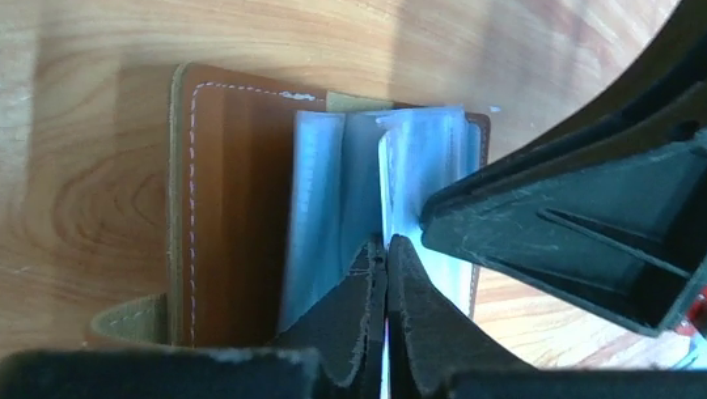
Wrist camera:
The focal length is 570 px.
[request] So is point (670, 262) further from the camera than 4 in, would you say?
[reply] yes
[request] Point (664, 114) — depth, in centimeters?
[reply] Close to 16 cm.
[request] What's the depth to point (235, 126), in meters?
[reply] Approximately 0.14 m.
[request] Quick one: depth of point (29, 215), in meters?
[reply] The depth is 0.11 m.
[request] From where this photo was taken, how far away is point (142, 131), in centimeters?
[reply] The depth is 13 cm.
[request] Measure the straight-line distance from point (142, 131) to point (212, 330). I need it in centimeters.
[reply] It comes to 5 cm.
